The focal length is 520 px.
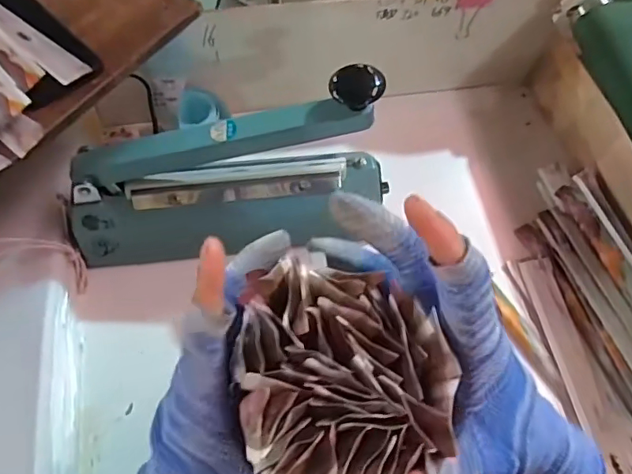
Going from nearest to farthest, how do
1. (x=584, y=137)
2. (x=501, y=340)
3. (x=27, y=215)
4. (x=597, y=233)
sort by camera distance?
(x=501, y=340) → (x=27, y=215) → (x=597, y=233) → (x=584, y=137)

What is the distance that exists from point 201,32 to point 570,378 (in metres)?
0.508

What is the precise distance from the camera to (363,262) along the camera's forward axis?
0.909ft

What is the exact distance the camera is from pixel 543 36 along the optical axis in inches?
26.55

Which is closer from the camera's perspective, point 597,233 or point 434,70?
point 597,233

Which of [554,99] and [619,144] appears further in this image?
[554,99]

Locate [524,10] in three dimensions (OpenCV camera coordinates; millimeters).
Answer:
(248, -271, 629)

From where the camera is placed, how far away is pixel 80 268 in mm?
510

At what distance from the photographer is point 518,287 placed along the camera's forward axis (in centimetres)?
55.1

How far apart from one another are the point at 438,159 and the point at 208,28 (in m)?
0.309

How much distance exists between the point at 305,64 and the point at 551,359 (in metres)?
0.424

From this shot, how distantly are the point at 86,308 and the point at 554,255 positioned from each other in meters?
0.489

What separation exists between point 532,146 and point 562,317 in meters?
0.243

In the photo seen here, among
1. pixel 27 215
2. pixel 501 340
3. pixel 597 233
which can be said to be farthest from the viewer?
pixel 597 233

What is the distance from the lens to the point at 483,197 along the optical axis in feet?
2.041

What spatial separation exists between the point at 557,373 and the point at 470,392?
0.322m

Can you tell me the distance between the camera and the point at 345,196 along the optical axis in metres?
0.246

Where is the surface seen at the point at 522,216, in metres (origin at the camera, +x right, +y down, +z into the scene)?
(0.235, -0.024, 0.600)

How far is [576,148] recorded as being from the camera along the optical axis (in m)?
0.636

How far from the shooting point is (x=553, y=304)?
0.531 m

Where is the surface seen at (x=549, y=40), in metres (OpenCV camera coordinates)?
(0.299, -0.253, 0.678)

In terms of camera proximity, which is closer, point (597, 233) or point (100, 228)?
point (100, 228)

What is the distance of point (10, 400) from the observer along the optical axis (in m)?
0.420
